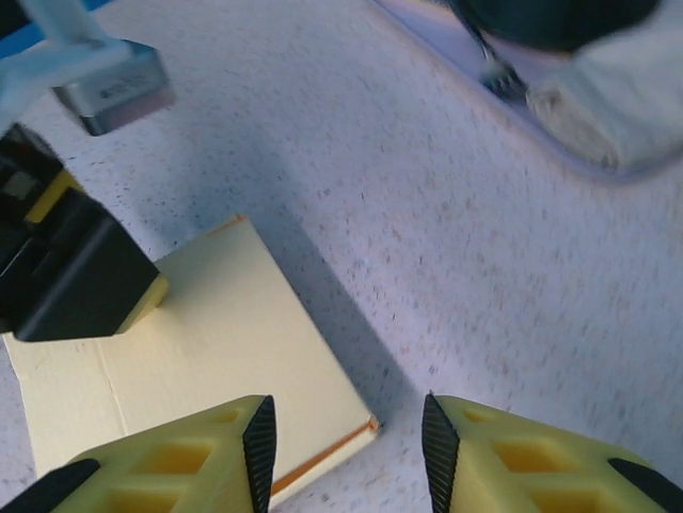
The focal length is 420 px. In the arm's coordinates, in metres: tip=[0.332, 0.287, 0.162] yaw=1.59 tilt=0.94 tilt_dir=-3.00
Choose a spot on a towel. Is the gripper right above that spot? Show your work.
Towel: at (610, 104)
Going straight down, the gripper lands at: (394, 448)
Error right in the image ≈ 0.149 m
Error up in the image ≈ 0.191 m
Image right, in the arm's axes = (cos(yaw), sin(yaw)) = (cos(1.59), sin(1.59)) = (-0.019, 1.000)
Image up, in the arm's axes = (-sin(yaw), cos(yaw)) = (-1.000, -0.019)
Move = error right × image right + error up × image up = 0.149 × (-0.019, 1.000) + 0.191 × (-1.000, -0.019) = (-0.194, 0.145) m
New position = tip + move = (0.332, 0.287) + (-0.194, 0.145) = (0.138, 0.432) m
Length of the move = √((-0.194)² + 0.145²) = 0.242 m
Lined up (within 0.02 m)? 0.242 ≥ 0.02, so no
